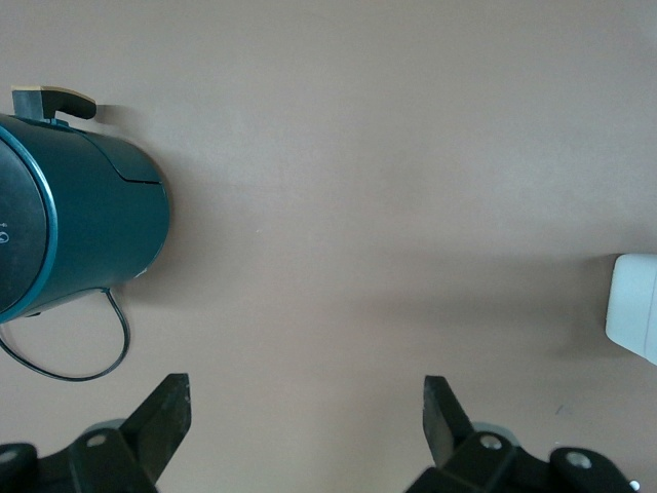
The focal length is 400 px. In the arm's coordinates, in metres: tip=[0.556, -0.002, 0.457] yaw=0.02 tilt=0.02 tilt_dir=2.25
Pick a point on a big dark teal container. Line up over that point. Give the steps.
Big dark teal container: pixel (85, 204)
Going straight down, the gripper lands at: (329, 268)
Offset right in the picture ≈ -0.251 m
Offset up in the picture ≈ 0.096 m
Picture right, in the arm's axes = (cos(yaw), sin(yaw)) = (cos(0.02), sin(0.02)) = (1.000, 0.020)
Picture up, in the arm's axes = (-sin(yaw), cos(yaw)) = (-0.020, 1.000)
Move = offset right × picture right + offset up × picture up = -0.251 × (1.000, 0.020) + 0.096 × (-0.020, 1.000) = (-0.253, 0.091) m
Goal = tip + move = (0.556, -0.002) + (-0.253, 0.091) = (0.303, 0.089) m
Distance to move = √((-0.253)² + 0.091²) = 0.269 m
Lined up before the move (within 0.02 m)? 0.269 ≥ 0.02, so no
